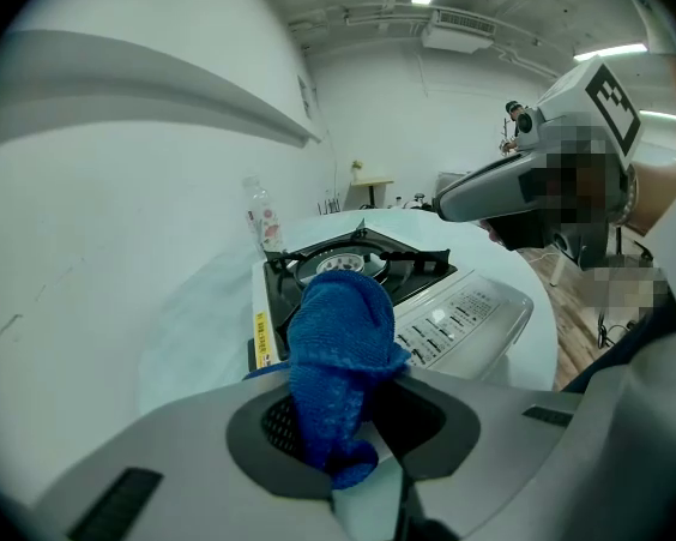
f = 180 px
### Depth check: is the point at 381,174 in front of the point at 293,306 from the camera's point of view? Write 1 for yes and 0 for no.
0

### Depth check: is the point at 447,230 in front of the point at 435,302 from the camera's point of view? Write 1 for yes and 0 for no.
0

### Depth check: is the point at 454,348 in front of the point at 504,292 from the camera's point of view? Write 1 for yes and 0 for no.
1

### What depth would a depth sensor at the camera report for the point at 374,365 (meters)? Leave out the unit.
0.073

### Measure the straight-line distance from the point at 381,174 to the point at 374,365. I need it in meters. Leave out the unit.
3.132

